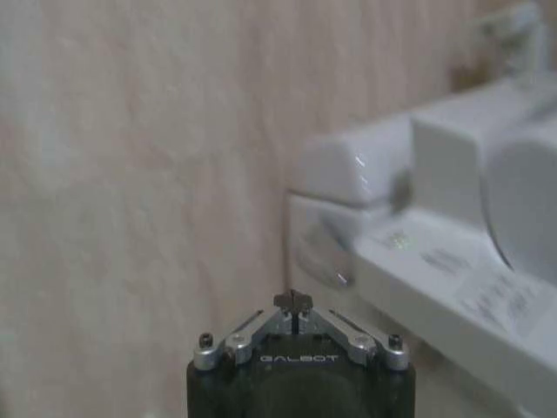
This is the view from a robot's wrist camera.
> The spot at pixel (350, 344) vs the spot at pixel (80, 165): is the first one farther from the camera? Answer yes or no.
no
> Which is the far one, the spot at pixel (293, 232) or the spot at pixel (117, 198)?
the spot at pixel (293, 232)
> Are the camera and the spot at pixel (44, 302) separated by more than 11 cm? Answer yes or no.
yes
